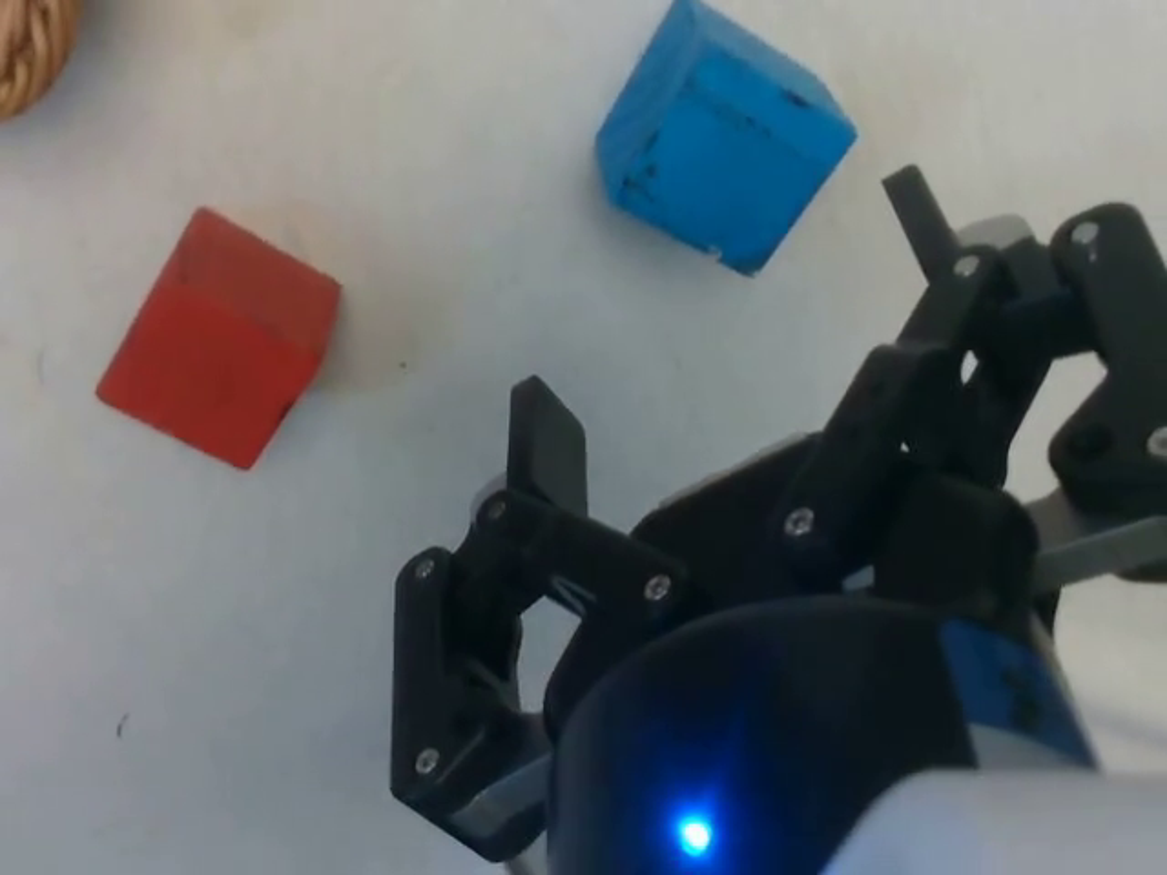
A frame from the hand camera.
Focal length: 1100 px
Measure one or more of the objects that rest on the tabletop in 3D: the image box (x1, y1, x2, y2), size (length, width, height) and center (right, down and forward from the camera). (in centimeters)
- red cube: [97, 210, 341, 468]; [5.0, 4.9, 5.1]; [-10.9, -3.2, 34.2] cm

